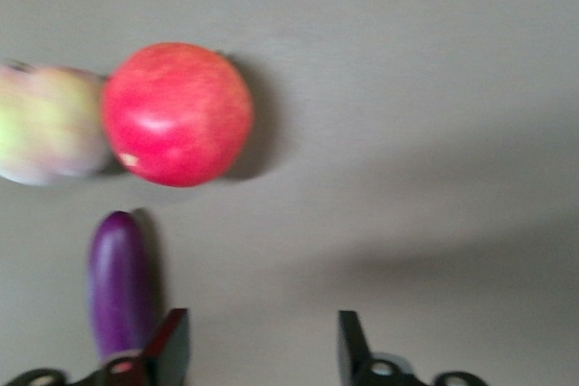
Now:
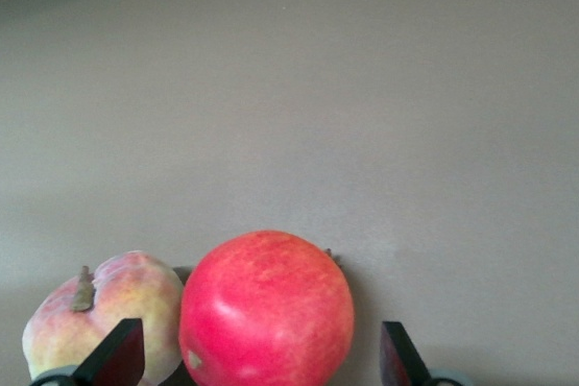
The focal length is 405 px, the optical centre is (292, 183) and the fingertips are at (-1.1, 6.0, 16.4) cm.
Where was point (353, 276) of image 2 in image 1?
[248, 69]
